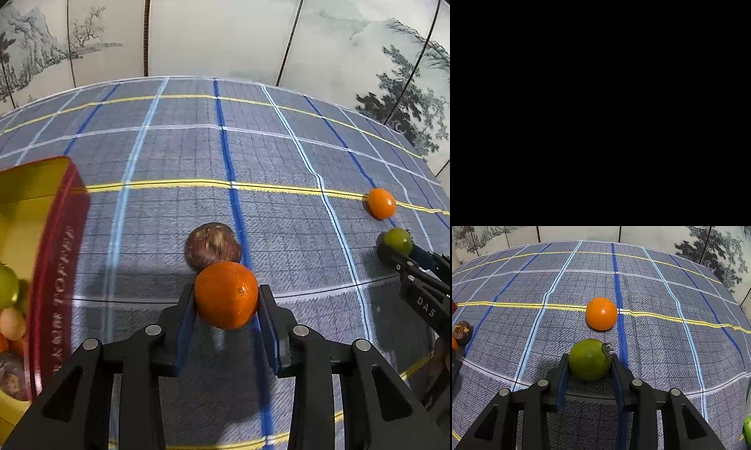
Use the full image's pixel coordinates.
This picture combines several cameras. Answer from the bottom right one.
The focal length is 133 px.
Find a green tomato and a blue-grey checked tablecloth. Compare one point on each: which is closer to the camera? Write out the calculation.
Green tomato: at (589, 359), depth ≈ 9.6 cm
Blue-grey checked tablecloth: at (568, 281), depth ≈ 21.7 cm
Comparison: 9.6 < 21.7
Answer: green tomato
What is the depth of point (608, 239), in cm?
64.1
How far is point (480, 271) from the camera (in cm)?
30.3
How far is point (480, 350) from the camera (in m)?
0.130
